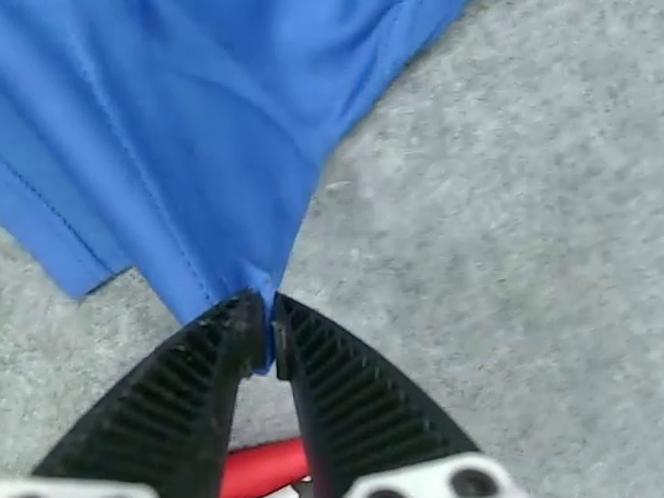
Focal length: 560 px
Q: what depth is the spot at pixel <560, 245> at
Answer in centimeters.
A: It's 24.9cm away.
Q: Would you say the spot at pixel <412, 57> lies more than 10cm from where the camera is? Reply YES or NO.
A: YES
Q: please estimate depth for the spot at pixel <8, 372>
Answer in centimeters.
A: Maybe 21.9cm.
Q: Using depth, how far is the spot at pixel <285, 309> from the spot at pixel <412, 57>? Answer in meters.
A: They're about 0.123m apart.
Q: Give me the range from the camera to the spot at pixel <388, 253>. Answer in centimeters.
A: Its depth is about 23.4cm.
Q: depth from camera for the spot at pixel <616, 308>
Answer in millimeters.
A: Depth: 267mm.
